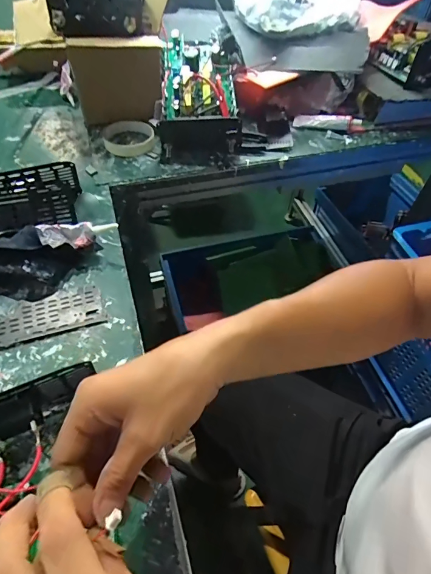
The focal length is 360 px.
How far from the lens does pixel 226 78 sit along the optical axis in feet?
2.068

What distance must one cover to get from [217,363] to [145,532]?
0.167m

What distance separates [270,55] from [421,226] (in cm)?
45.2

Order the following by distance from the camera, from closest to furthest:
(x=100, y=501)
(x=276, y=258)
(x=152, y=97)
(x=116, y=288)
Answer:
(x=100, y=501), (x=116, y=288), (x=152, y=97), (x=276, y=258)

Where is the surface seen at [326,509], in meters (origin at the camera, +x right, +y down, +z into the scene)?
(0.129, 0.260, 0.422)

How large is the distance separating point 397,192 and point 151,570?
1.475m

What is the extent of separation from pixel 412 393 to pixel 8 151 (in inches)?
35.50

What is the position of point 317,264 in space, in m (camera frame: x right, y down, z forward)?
(0.316, -0.069, 1.120)

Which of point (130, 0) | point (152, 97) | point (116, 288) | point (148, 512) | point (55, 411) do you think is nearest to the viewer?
point (148, 512)

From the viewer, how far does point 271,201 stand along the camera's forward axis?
5.084 ft

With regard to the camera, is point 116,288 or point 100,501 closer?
point 100,501

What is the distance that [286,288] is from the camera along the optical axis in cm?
108.4

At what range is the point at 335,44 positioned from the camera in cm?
66.1

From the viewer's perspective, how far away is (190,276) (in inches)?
43.35

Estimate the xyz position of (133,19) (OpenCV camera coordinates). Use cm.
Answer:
(-12.1, -39.4, 53.4)

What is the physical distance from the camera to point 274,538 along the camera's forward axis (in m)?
0.528

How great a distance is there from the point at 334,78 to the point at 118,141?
1.282 feet

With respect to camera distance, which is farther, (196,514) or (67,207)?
(196,514)

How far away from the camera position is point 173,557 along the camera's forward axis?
0.928ft

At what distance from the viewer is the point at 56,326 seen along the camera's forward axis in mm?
397

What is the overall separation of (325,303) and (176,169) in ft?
1.227

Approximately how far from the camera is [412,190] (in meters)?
1.409

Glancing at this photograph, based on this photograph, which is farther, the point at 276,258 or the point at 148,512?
the point at 276,258
